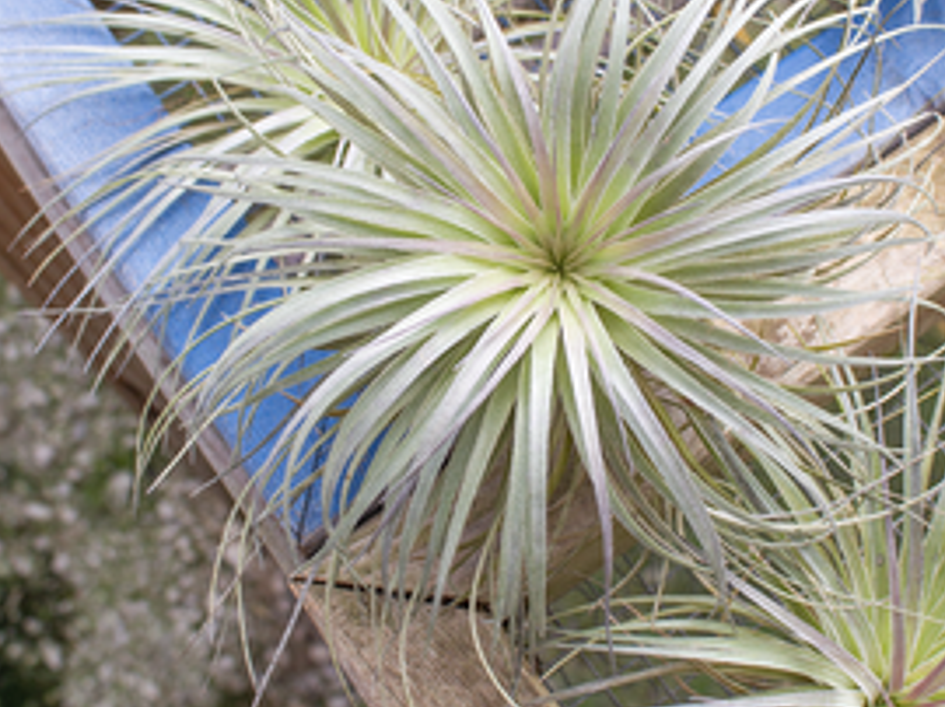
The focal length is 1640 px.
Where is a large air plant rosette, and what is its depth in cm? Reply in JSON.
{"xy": [516, 274], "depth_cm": 45.7}
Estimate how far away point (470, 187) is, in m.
0.455
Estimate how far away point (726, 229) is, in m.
0.455
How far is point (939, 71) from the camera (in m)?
0.581
